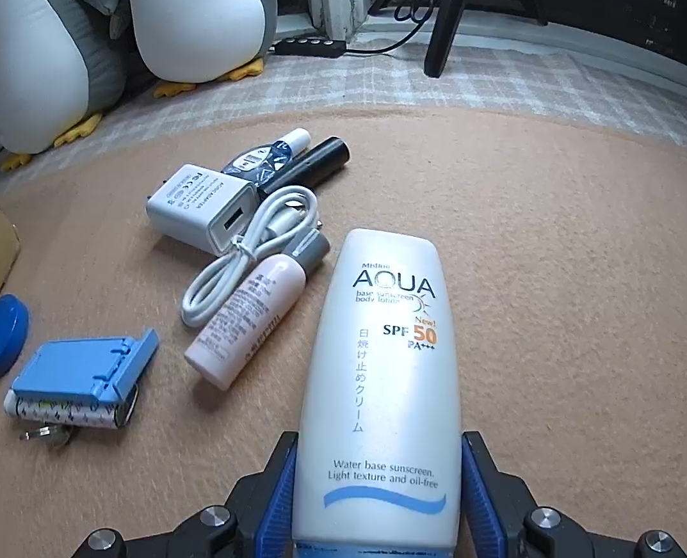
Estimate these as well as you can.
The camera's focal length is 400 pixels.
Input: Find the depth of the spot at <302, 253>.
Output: I'd say 15.7 cm.
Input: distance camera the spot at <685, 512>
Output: Around 8.6 cm.
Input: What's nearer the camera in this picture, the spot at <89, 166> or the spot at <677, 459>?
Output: The spot at <677, 459> is closer to the camera.
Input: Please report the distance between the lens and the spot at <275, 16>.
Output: Somewhere near 29.4 cm.
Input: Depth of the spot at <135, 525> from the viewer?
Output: Looks like 11.0 cm.
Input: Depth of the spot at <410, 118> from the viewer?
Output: Maybe 23.5 cm.
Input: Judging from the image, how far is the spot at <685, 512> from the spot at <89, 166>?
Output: 41.3 cm
